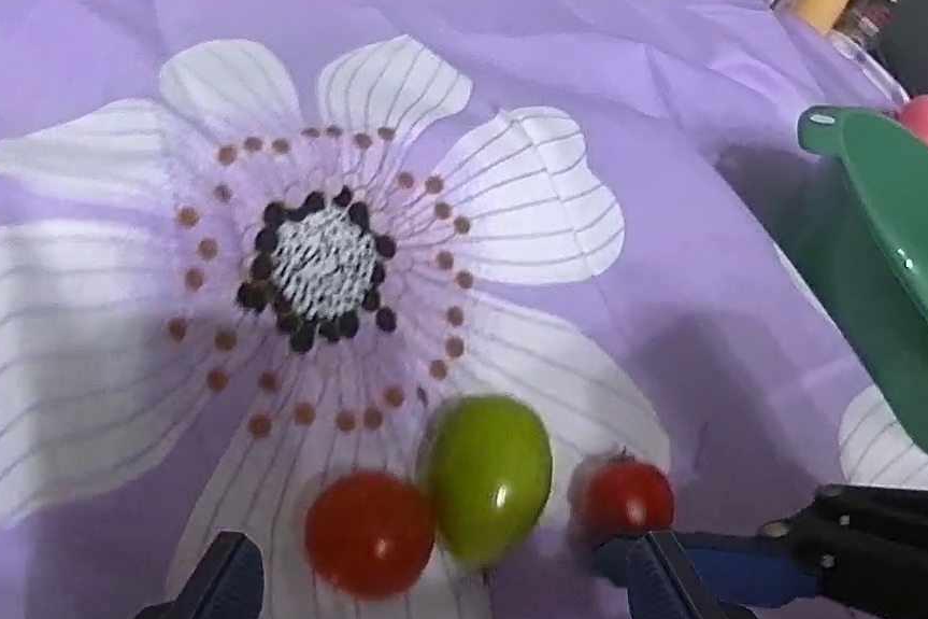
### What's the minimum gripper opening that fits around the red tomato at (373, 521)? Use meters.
About 0.030 m.

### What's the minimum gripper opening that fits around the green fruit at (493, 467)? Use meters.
About 0.032 m.

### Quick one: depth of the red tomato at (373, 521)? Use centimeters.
About 14.8 cm.

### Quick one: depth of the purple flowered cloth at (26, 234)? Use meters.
About 0.148 m.

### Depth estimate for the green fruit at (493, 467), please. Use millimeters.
About 162 mm.

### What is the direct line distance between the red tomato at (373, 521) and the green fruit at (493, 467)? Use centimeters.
About 3.3 cm.

